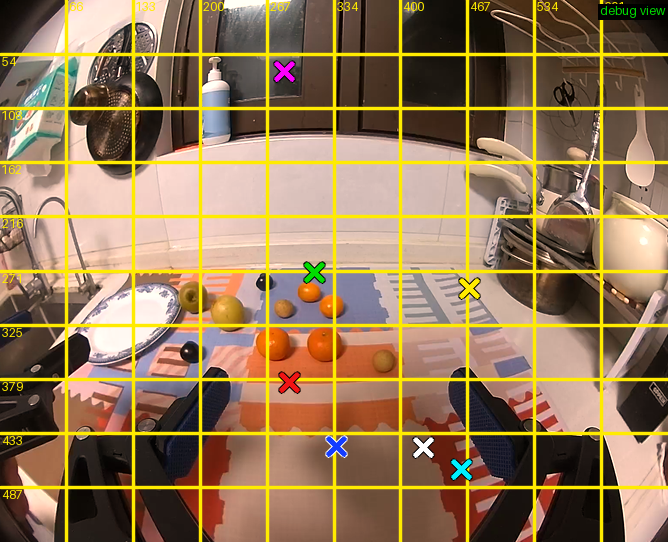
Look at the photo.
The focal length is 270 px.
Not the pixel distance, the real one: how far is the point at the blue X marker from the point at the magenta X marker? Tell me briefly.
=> About 24.5 inches, straight-line.
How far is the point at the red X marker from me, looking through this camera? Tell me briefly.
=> I'd estimate 10.6 inches.
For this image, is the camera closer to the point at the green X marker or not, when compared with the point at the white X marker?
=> no
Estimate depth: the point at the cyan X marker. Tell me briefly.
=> That's 6.7 inches.
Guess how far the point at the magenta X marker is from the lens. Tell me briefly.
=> It's roughly 16.8 inches from the lens.
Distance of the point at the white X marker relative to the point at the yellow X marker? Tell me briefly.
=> approx 12.7 inches
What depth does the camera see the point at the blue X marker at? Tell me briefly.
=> Its depth is about 8.0 inches.
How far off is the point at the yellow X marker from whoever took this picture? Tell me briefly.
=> Somewhere near 17.4 inches.
